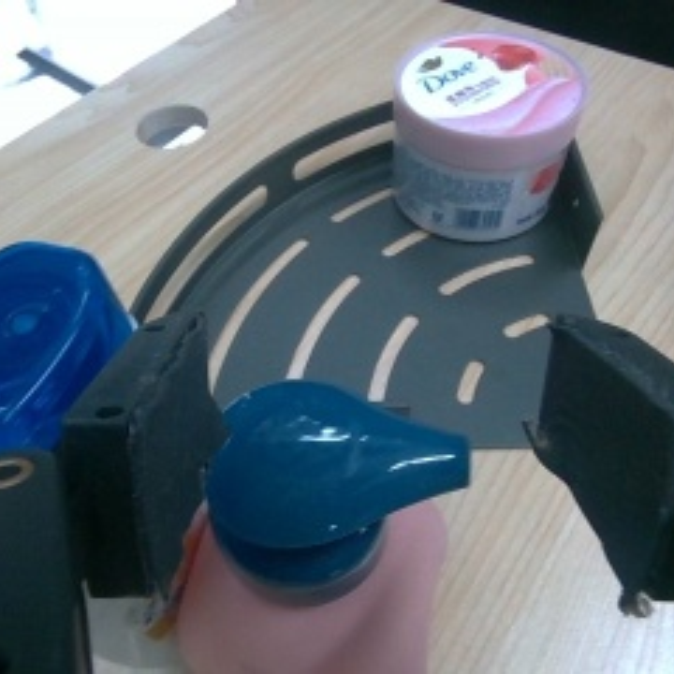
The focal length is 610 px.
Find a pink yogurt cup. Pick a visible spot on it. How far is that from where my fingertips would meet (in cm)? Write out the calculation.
Where the fingertips would meet: pixel (378, 372), depth ≈ 11.2 cm
Pink yogurt cup: pixel (490, 88), depth ≈ 30.3 cm
Forward = object depth − fingertip depth = 30.3 − 11.2 = 19.1 cm
Right of the fingertips ≈ 7.4 cm
Down from the fingertips ≈ -13.1 cm
Straight-line distance = √(forward² + right² + down²) = √(19.1² + 7.4² + (-13.1)²) = 24.3 cm
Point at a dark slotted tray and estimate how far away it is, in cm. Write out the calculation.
Pixel: (313, 273)
Edge pixels: (183, 232), (589, 304)
Size in the image = √((589 − 183)² + (304 − 232)²) = 412 px
True size ≈ 20.8 cm
Depth = focal length × true size / size in the image = 610 × 20.8 / 412 = 30.8 cm
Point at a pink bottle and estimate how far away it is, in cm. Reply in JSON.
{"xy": [315, 540], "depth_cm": 10.7}
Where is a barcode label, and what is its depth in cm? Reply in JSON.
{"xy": [470, 217], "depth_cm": 32.1}
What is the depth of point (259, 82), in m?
0.45
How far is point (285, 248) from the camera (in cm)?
34.3
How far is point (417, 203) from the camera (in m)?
0.33
